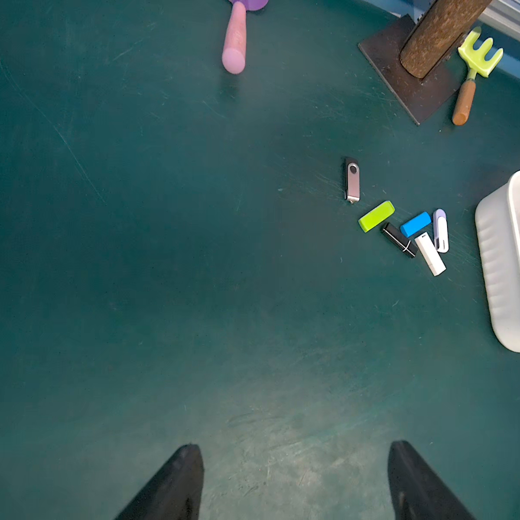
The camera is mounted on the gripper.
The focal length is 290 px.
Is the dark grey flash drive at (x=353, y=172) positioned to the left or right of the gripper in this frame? Right
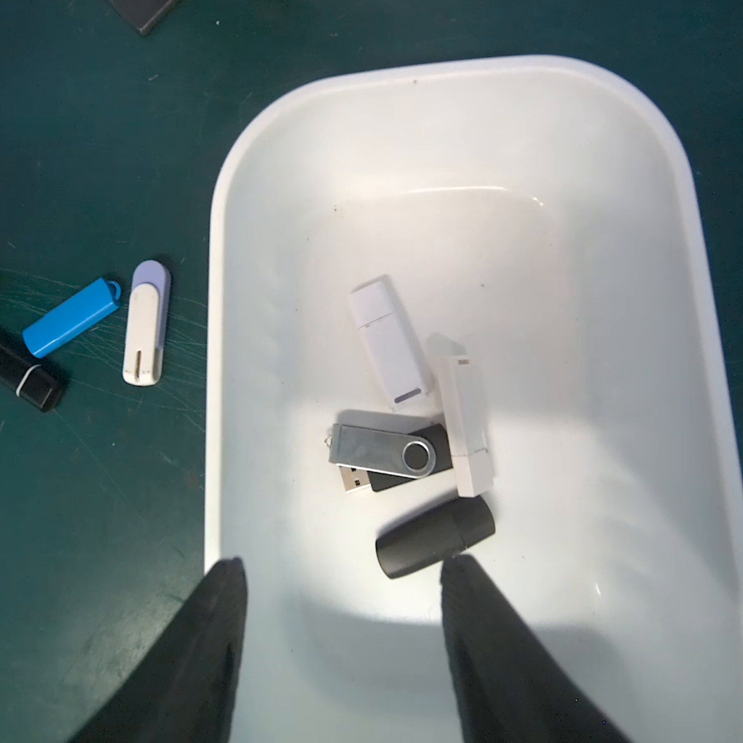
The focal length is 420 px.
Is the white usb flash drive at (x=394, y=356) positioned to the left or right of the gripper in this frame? Right
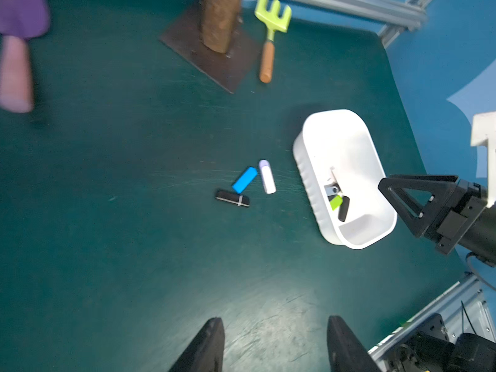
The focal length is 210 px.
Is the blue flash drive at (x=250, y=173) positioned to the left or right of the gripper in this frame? Left
